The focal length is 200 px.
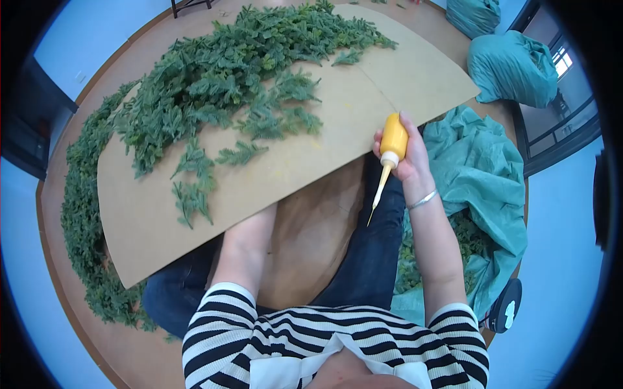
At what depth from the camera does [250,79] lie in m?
0.33

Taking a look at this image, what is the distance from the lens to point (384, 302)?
42.1 centimetres

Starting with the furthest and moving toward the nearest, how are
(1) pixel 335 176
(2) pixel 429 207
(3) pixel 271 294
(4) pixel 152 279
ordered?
(1) pixel 335 176
(3) pixel 271 294
(4) pixel 152 279
(2) pixel 429 207

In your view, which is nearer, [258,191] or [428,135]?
[258,191]

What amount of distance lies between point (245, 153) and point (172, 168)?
0.18 meters

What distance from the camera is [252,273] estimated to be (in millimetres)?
287

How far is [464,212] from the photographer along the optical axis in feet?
1.79

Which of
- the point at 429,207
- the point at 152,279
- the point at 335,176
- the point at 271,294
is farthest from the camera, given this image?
the point at 335,176

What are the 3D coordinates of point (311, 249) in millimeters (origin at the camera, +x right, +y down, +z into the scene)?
(24, 148, 577)

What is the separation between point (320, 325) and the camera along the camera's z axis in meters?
0.25

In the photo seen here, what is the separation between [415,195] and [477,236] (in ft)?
1.67

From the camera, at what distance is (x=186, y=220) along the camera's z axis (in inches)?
12.35

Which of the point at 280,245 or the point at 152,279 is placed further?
the point at 280,245

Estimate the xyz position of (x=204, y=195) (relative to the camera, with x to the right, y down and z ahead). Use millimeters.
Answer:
(-168, -6, 309)

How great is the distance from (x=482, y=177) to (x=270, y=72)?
64.3 cm

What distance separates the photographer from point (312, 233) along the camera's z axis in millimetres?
587

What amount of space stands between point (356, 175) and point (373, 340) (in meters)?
0.51

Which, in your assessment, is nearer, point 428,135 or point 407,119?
point 407,119

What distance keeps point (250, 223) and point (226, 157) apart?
0.398 ft

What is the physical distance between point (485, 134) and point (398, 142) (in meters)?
0.56

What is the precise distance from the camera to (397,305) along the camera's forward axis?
1.634 feet

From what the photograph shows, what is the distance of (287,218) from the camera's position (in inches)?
23.44

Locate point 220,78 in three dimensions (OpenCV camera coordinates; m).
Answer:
(-0.149, -0.217, 0.288)
